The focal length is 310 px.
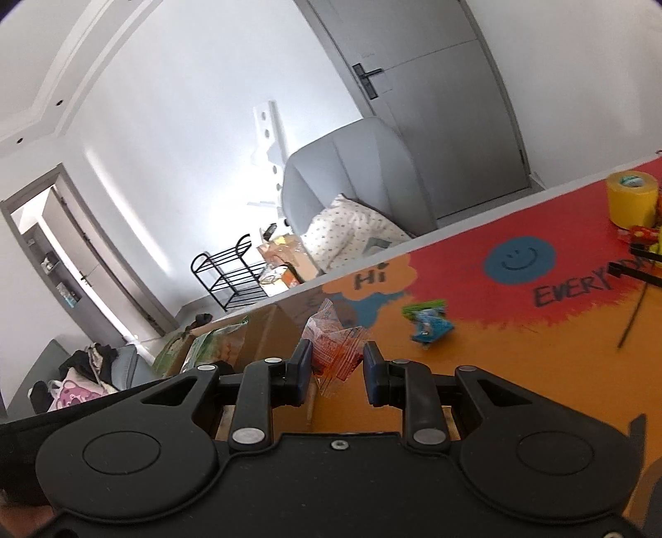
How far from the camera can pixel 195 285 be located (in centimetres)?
265.0

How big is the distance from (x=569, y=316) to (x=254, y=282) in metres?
2.383

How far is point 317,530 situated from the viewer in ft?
0.111

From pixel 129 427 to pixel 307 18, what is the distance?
1963mm

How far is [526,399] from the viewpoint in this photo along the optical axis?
0.066 m

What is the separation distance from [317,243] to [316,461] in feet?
2.997

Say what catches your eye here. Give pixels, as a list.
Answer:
- clear red-printed snack packet (333, 348)

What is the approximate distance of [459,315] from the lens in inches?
12.63

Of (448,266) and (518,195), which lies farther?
(518,195)

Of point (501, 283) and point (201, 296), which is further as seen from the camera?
point (201, 296)

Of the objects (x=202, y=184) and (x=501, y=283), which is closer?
(x=501, y=283)

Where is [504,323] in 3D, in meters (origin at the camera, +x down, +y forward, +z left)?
(0.051, 0.279, -0.166)

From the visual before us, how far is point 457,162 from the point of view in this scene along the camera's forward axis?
5.689 feet

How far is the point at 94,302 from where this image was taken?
2863 mm

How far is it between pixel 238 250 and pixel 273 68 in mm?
1185

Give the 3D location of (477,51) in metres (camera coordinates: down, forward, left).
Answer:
(-1.268, 1.290, -0.786)

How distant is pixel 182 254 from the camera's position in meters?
2.459

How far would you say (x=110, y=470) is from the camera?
0.036 metres
